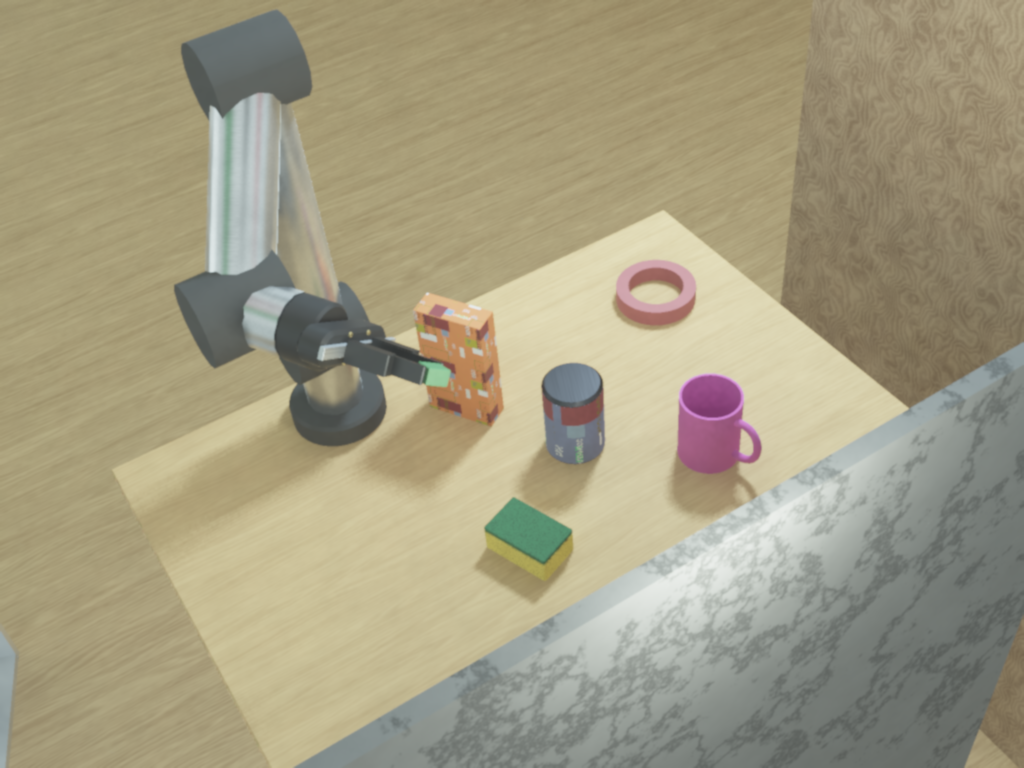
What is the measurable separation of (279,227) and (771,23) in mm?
3007

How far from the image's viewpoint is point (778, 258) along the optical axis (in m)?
3.193

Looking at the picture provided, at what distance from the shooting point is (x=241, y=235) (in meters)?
1.244

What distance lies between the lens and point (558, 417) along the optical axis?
1472 mm

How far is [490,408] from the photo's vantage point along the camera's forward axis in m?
1.562

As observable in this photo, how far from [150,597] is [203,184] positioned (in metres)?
1.447

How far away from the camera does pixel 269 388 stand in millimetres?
2998

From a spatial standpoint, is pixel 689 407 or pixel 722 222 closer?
pixel 689 407

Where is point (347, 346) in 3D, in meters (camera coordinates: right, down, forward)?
(-0.158, -0.036, 1.194)

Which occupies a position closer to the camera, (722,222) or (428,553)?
(428,553)

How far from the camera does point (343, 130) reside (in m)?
3.748

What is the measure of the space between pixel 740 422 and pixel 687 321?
28.0cm

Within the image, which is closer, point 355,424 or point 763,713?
point 763,713

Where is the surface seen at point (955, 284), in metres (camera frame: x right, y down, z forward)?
(0.637, -0.143, 1.792)

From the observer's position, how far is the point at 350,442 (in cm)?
157.4

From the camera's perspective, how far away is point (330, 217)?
11.327ft

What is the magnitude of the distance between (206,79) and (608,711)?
28.23 inches
